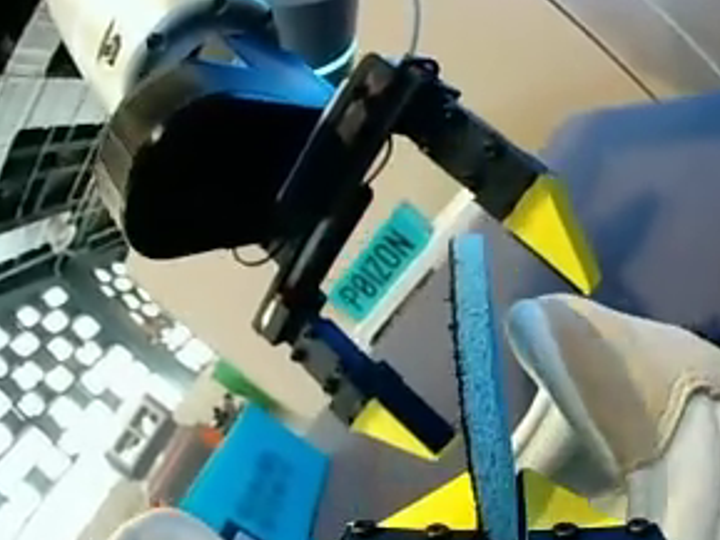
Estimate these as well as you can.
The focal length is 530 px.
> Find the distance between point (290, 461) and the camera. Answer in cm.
About 67.6 cm.
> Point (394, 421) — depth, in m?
I'd estimate 0.198 m.
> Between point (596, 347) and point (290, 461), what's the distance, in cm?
Around 64.1 cm, point to point.
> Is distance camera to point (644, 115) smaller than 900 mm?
yes
